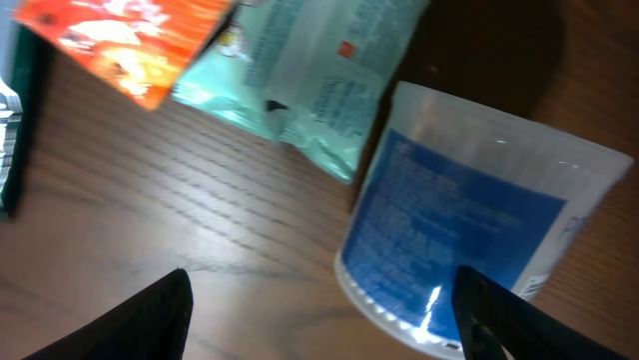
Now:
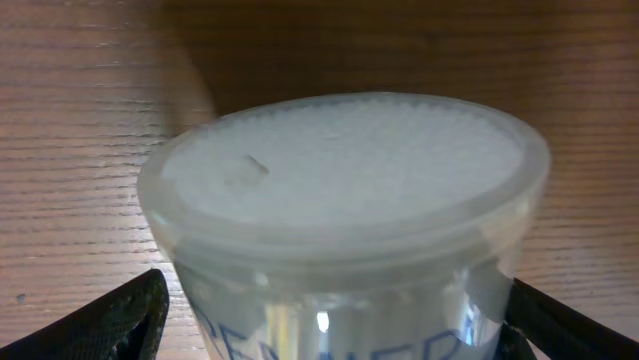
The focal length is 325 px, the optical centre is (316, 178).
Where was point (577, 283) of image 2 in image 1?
out of view
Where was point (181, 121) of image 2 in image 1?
[565, 117]
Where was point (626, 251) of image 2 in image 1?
out of view
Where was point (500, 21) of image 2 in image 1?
out of view
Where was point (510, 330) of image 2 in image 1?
on the gripper
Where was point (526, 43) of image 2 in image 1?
out of view
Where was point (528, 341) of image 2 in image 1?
on the gripper
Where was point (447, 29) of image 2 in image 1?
out of view
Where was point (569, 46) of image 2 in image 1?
out of view
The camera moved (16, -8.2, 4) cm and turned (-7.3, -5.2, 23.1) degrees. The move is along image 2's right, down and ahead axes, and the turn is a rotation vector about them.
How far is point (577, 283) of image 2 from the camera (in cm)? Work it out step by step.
In image 1: out of view, so can't triangulate
Estimated depth: about 15.7 cm
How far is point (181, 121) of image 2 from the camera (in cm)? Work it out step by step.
In image 1: (565, 117)
Lens distortion: small
Without the rotation = (565, 117) rotated by (7.3, 5.2, -23.1) degrees = (570, -46)
Parallax in x = 570 - 181 = 389 px
Pixels from centre = 570 - 316 = 254 px
Depth = (focal length * move right - pixels from centre * move ahead) / parallax = (325 * 16 - 254 * 4) / 389 = (5200 - 1016) / 389 = 4184 / 389 = 10.8 cm
